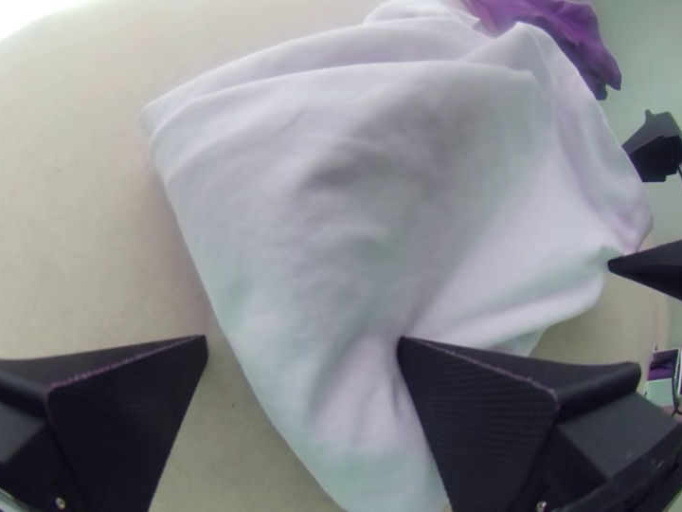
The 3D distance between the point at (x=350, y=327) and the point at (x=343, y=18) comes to 21.7 centimeters.
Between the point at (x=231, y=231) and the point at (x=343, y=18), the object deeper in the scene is the point at (x=343, y=18).
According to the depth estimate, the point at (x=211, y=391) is 10.7 centimeters from the camera.
